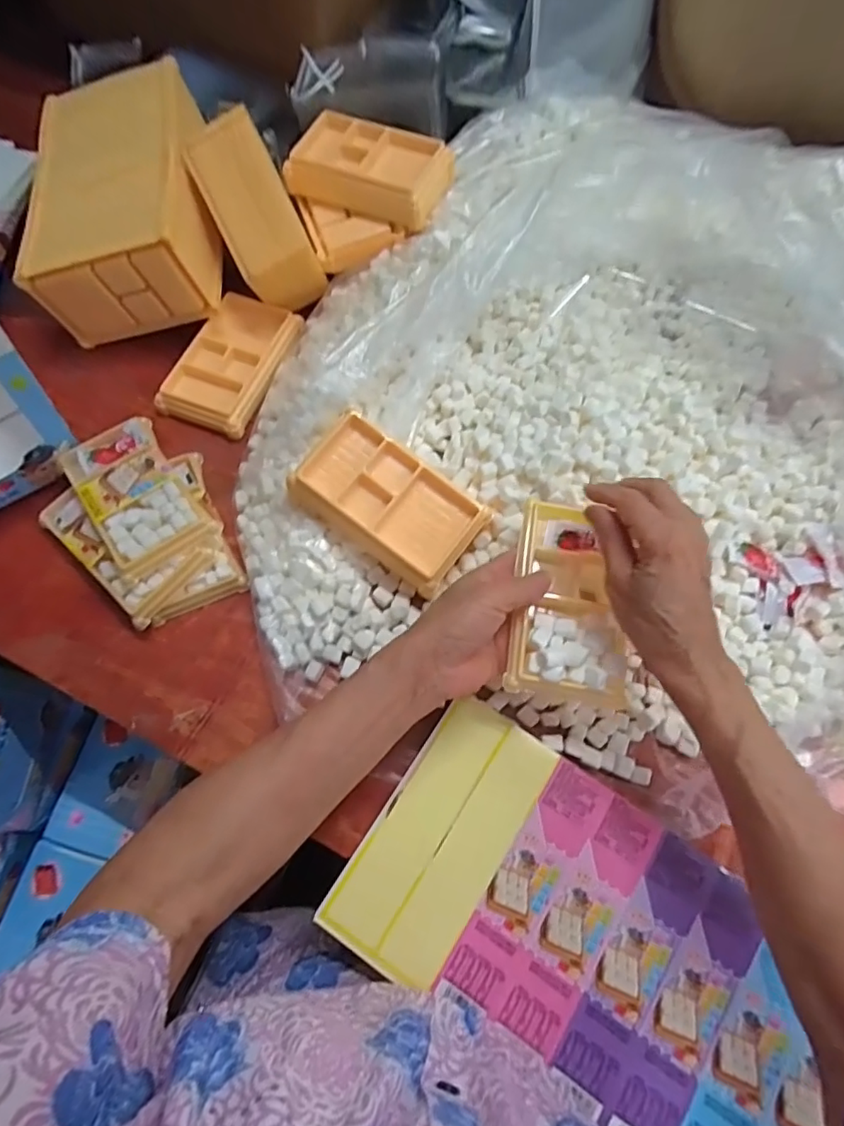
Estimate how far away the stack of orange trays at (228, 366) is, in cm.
51.9
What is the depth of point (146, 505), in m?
0.423
